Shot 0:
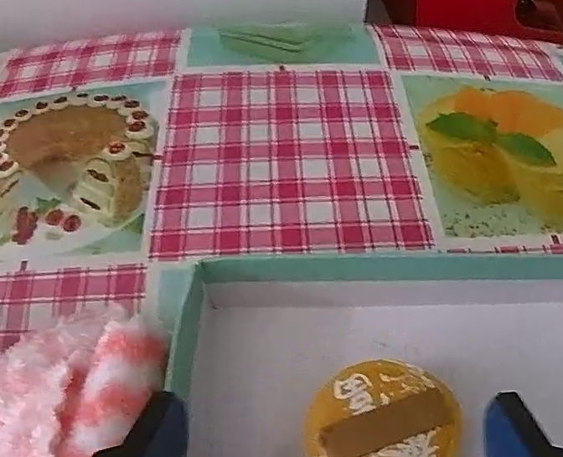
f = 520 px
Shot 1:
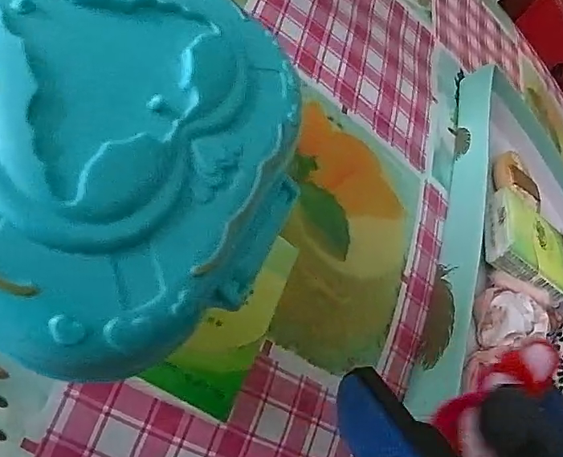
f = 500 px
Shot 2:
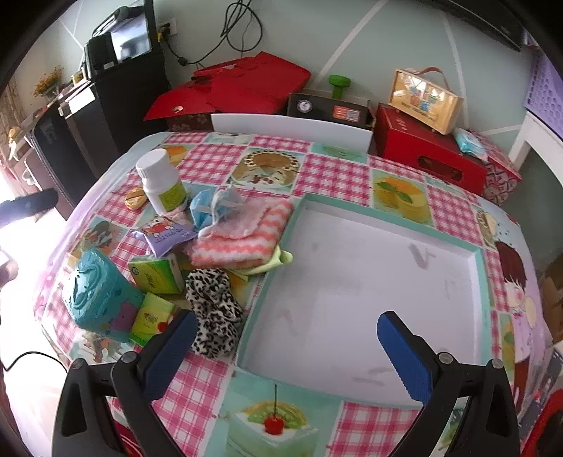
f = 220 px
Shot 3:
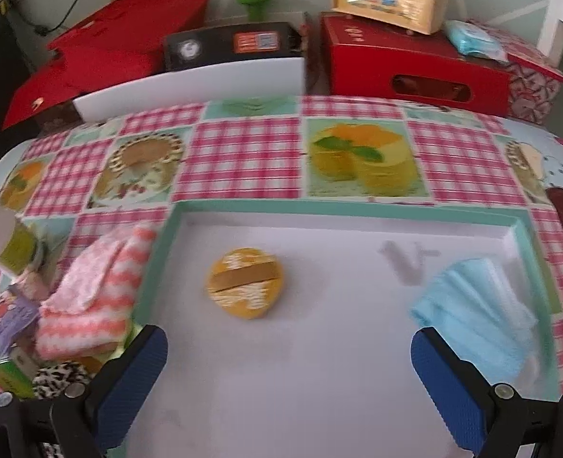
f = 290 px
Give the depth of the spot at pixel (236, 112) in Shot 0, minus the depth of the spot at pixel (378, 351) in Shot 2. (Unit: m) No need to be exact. 0.07 metres
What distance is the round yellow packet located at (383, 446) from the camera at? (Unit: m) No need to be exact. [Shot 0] ~0.15 metres
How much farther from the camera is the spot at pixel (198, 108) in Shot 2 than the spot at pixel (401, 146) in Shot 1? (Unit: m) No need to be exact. 0.23 metres
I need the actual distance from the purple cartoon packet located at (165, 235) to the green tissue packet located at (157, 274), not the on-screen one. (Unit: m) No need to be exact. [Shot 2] ~0.05 metres
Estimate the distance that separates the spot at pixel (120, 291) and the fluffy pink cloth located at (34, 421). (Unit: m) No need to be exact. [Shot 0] ~0.08 metres
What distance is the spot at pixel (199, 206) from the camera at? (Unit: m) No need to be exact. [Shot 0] ~0.23 metres
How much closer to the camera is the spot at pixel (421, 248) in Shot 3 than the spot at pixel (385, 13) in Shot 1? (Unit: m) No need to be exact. 0.08 metres
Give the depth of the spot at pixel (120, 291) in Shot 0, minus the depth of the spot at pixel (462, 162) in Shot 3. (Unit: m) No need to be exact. -0.06 metres
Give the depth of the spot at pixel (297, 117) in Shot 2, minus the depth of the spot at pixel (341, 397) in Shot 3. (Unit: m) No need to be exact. 0.27 metres
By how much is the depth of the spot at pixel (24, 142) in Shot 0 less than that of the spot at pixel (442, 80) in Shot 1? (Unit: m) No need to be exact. 0.05 metres
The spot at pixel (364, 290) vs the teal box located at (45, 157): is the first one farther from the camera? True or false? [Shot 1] true
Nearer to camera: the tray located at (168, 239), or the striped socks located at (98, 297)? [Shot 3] the striped socks
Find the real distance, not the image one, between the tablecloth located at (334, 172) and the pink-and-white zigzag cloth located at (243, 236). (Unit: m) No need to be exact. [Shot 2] ~0.22 metres
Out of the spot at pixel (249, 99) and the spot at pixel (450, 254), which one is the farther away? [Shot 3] the spot at pixel (249, 99)
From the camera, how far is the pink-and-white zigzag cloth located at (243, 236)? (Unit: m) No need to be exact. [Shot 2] ~0.23 metres
